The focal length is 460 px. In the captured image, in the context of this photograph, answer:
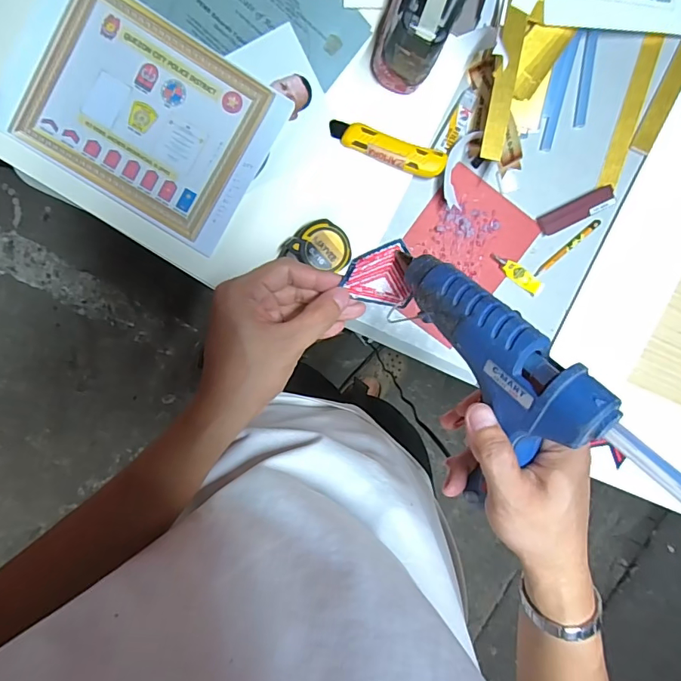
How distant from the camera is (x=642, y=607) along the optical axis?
4.982 feet

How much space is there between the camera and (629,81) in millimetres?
573

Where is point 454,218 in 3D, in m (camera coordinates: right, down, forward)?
(0.145, -0.156, 0.594)

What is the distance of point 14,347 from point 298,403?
46.98 inches

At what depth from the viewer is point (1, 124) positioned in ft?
1.791

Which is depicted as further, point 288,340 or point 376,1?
point 376,1

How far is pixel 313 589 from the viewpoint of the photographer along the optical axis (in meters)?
0.262

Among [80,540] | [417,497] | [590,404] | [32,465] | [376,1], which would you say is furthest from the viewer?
[32,465]

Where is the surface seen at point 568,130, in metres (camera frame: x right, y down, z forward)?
(0.285, -0.262, 0.581)

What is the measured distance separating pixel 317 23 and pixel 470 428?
0.522 m

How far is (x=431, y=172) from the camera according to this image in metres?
0.569

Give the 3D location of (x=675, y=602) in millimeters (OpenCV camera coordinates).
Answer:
(1086, 848, 1504)

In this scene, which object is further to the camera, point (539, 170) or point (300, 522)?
point (539, 170)

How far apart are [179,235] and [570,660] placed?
55.8cm

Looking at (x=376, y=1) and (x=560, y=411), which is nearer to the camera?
(x=560, y=411)

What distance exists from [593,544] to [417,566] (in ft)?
4.660

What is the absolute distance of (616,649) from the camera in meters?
1.551

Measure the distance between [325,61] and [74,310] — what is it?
1.072 metres

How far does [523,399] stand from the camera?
0.257 meters

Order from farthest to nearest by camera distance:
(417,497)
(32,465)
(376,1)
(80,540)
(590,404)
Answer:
(32,465), (376,1), (417,497), (80,540), (590,404)

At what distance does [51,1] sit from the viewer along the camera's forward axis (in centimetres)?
52.7

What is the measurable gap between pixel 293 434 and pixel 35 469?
1336 mm

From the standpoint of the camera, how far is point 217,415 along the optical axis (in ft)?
0.992
